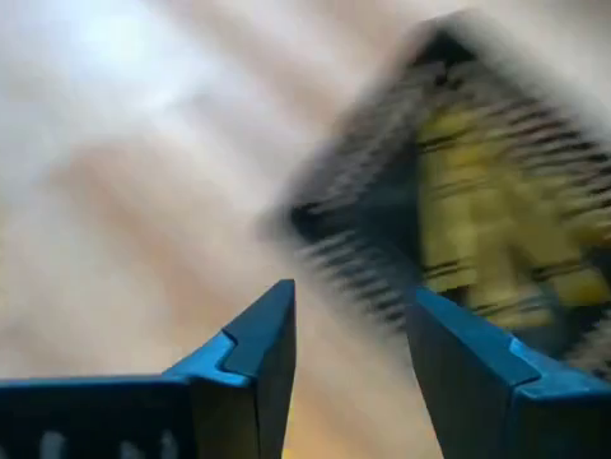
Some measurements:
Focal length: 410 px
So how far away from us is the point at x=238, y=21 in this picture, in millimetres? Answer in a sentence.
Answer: Relative to the camera, the point at x=238, y=21 sits at a depth of 238 mm.
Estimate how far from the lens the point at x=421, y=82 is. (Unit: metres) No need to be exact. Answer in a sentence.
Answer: The point at x=421, y=82 has a depth from the camera of 0.21 m.
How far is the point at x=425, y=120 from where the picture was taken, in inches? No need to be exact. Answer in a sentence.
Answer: In camera coordinates, the point at x=425, y=120 has a depth of 8 in.
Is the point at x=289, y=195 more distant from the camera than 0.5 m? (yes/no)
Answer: no
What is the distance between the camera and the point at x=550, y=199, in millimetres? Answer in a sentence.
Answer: Measured from the camera, the point at x=550, y=199 is 187 mm away.
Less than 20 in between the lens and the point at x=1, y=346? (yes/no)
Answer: yes
